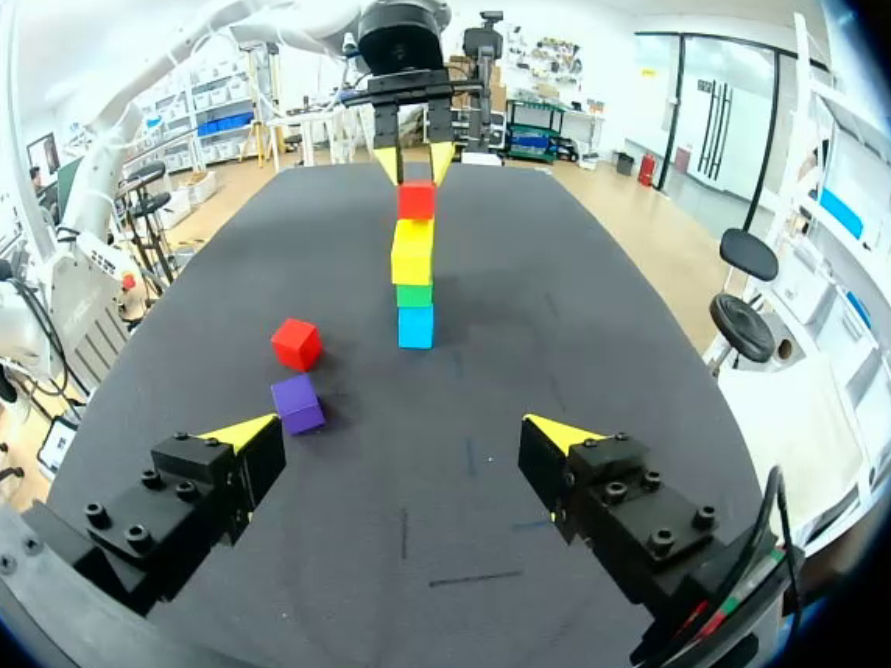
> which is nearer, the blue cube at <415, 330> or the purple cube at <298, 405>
The purple cube, it seems.
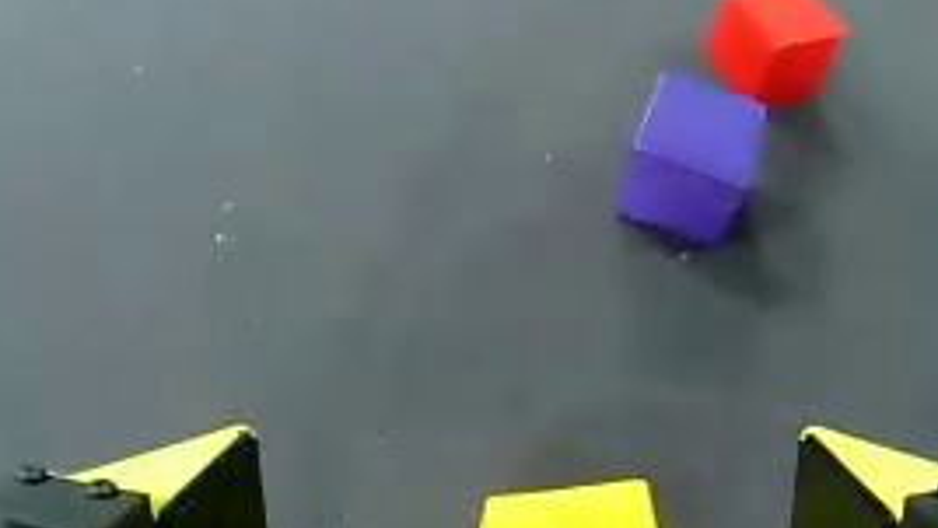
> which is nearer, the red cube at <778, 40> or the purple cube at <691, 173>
The purple cube, it seems.
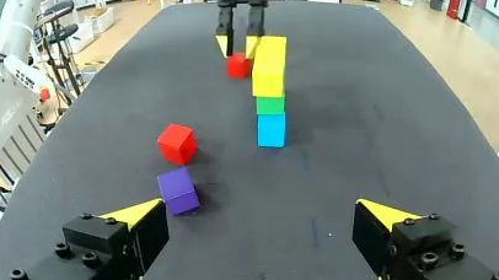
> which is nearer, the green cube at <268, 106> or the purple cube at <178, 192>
The purple cube, it seems.
